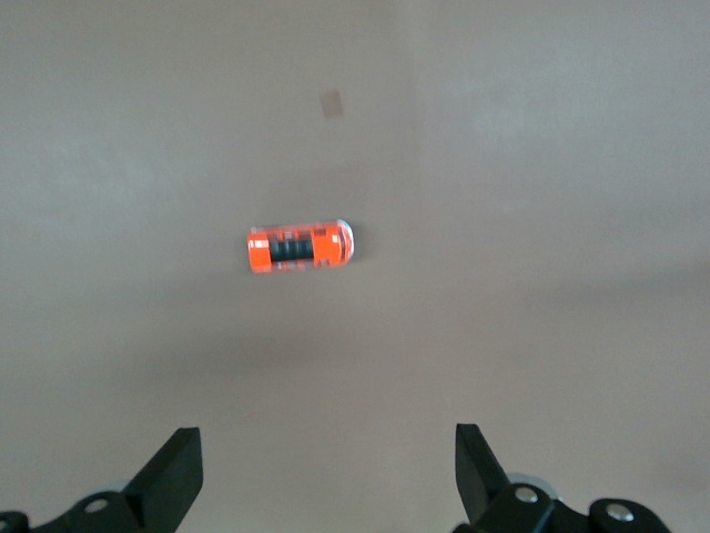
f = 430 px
What translation, sideways and vertical only, points the jaws at the bus near x=298, y=245?
Options: 0.06 m to the left and 0.06 m down | 0.06 m to the right and 0.06 m up | 0.06 m to the left and 0.06 m up | 0.06 m to the right and 0.06 m down
0.06 m to the left and 0.06 m up
If we only count the gripper's forward direction, how far is the bus near x=298, y=245 from the fingertips?
Options: 0.34 m | 0.19 m
0.34 m
